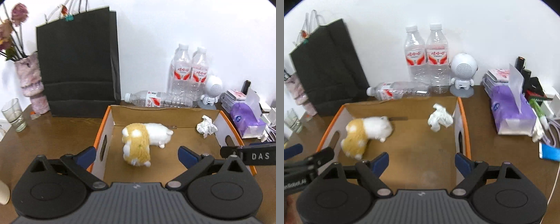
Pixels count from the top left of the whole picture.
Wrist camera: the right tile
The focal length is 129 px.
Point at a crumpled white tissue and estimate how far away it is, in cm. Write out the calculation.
Location: (439, 117)
Edges: (427, 122), (447, 112)
Size in pixels = √((447 − 427)² + (122 − 112)²) = 22 px
Actual size ≈ 5.5 cm
Depth = focal length × actual size / size in pixels = 129 × 5.5 / 22 = 32.2 cm
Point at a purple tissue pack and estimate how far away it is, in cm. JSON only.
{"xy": [511, 110], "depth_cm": 24.0}
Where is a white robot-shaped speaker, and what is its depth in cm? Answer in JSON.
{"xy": [463, 74], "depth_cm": 34.2}
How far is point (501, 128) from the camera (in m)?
0.27
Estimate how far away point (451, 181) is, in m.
0.23
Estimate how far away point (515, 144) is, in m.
0.26
